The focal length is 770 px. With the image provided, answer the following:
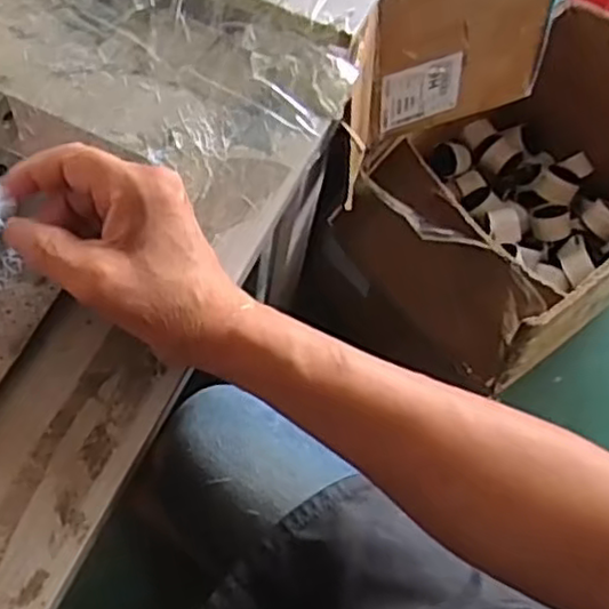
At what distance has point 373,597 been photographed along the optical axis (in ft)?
1.70

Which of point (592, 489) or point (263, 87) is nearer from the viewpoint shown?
point (592, 489)

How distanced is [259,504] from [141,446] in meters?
0.16

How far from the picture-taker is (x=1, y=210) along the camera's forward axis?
372 mm

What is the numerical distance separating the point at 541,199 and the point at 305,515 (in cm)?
81.3

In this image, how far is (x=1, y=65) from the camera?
493 mm

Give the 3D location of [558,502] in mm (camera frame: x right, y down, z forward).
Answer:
(115, 91, 368)

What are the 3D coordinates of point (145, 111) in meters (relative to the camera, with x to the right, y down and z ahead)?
(-0.104, -0.126, 0.488)

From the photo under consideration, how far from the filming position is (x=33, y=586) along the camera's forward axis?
0.37m

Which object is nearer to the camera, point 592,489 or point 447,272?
point 592,489

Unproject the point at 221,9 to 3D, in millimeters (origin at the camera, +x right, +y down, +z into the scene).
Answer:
(-57, -199, 510)

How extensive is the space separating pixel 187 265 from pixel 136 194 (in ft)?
0.14

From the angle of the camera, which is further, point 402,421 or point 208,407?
point 208,407

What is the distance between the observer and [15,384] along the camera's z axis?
16.10 inches

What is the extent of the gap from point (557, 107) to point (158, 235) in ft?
3.24

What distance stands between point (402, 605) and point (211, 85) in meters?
0.36

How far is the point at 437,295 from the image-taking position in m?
0.97

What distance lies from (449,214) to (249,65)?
465 mm

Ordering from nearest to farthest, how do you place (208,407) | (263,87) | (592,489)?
1. (592,489)
2. (263,87)
3. (208,407)

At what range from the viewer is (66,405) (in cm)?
40.8

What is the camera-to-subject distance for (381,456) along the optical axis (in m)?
0.40

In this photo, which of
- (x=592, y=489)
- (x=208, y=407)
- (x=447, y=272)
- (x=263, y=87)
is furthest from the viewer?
(x=447, y=272)

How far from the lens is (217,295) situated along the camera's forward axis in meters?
0.38
